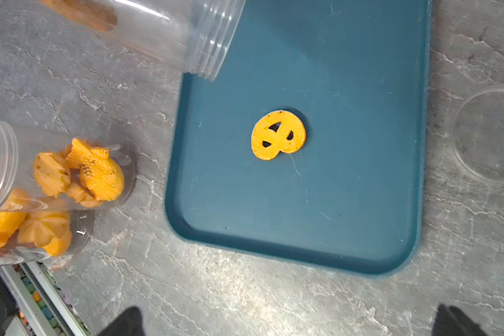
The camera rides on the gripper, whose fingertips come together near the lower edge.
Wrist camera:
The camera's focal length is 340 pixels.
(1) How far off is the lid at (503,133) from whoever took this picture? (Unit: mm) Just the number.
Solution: 240
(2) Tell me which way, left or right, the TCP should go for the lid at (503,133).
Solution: right
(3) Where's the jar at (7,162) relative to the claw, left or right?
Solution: left
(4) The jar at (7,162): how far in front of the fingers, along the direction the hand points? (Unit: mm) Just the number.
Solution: 140
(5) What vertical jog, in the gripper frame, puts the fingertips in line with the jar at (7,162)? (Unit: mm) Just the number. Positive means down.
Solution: 32
